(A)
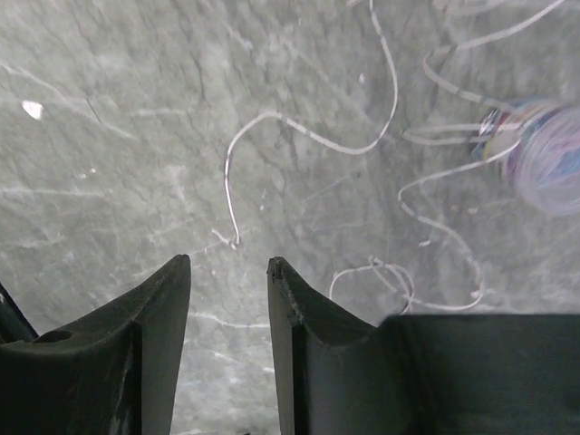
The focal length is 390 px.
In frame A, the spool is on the right.
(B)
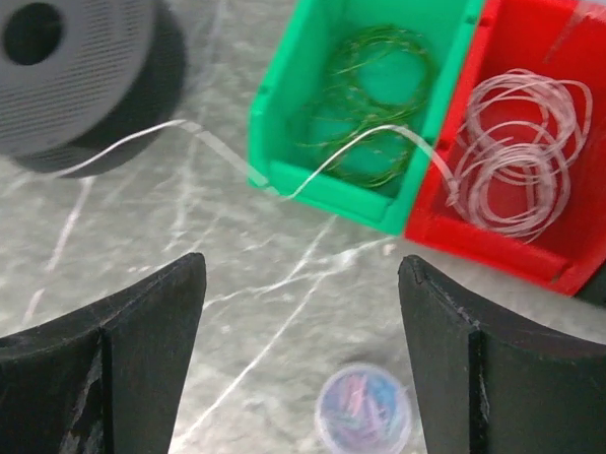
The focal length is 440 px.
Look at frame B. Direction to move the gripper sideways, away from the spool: right.
